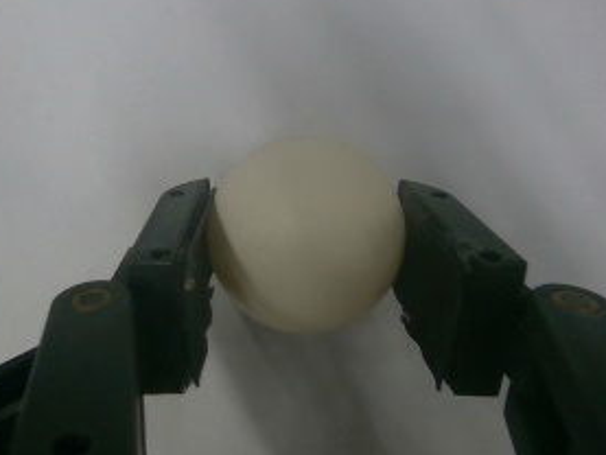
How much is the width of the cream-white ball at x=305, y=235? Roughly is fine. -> ~1 in.
